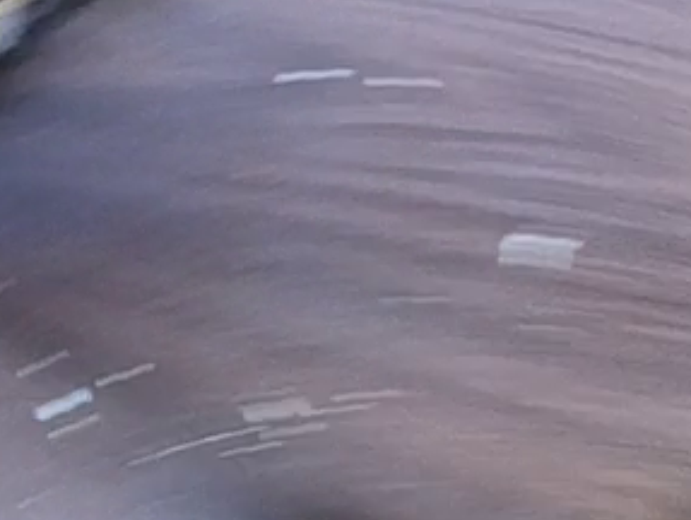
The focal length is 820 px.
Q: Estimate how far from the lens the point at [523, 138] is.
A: The depth is 15.5 cm.
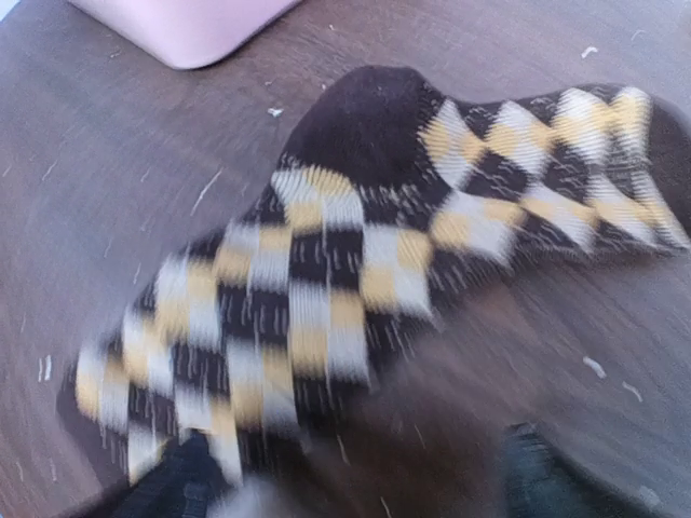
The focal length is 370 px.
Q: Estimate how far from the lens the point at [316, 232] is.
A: The depth is 12.3 cm.
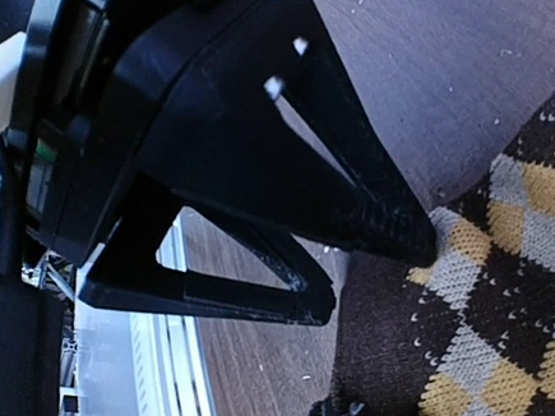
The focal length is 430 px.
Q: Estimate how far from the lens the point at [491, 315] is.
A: The depth is 8.8 cm.
